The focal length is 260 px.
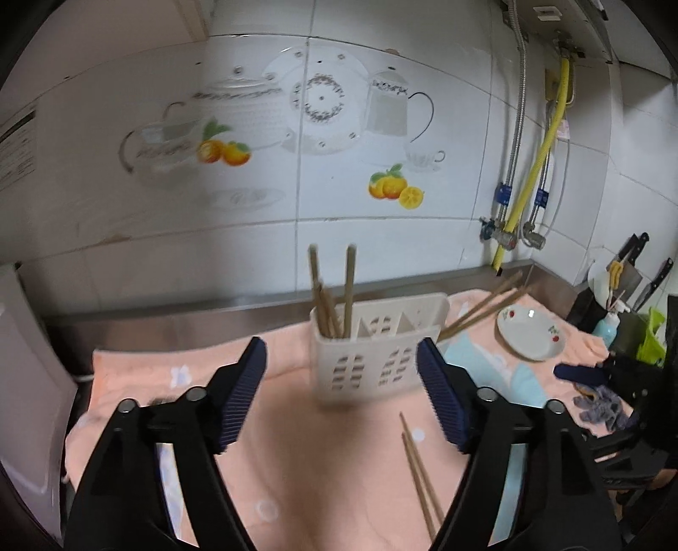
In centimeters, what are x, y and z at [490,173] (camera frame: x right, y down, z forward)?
(28.4, -19.1, 41.4)

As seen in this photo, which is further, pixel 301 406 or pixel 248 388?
pixel 301 406

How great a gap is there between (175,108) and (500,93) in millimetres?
526

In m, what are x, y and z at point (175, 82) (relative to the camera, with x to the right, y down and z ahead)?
(-0.190, -0.221, 0.192)

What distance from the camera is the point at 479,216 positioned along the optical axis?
45.5cm

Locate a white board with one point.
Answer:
(30, 381)

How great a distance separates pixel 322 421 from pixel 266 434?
0.256ft

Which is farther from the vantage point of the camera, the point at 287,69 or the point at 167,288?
the point at 167,288

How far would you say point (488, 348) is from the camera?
1.511 ft

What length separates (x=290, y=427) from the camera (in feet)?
0.98

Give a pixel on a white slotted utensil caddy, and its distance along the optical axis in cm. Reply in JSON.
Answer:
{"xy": [373, 339], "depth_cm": 27.3}

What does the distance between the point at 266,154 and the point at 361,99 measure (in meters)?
0.14

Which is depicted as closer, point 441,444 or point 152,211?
point 152,211

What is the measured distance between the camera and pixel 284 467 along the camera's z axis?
9.65 inches

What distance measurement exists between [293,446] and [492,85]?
654 mm

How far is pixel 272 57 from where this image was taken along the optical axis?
0.722ft

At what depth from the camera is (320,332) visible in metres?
0.26

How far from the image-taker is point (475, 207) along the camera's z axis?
44.1cm

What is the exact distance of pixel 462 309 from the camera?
1.691 ft

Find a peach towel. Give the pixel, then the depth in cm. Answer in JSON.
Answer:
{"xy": [296, 444], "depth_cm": 27.8}

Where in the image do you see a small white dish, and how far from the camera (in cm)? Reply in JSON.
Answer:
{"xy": [529, 334], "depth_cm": 47.7}

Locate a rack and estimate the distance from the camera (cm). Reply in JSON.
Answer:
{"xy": [381, 364], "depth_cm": 30.0}
